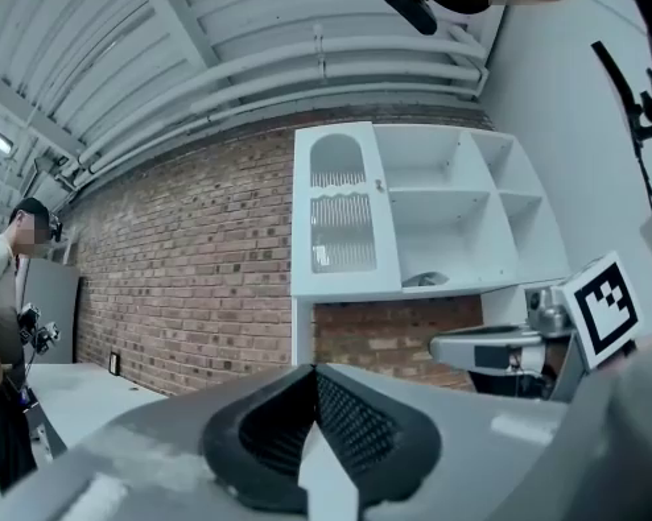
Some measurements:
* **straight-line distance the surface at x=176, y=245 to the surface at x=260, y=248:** 568 millimeters
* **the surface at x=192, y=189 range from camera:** 1088 millimeters
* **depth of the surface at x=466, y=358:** 152 millimeters
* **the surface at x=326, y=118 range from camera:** 1129 millimeters
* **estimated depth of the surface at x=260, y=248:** 922 millimeters
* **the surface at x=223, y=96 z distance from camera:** 947 millimeters
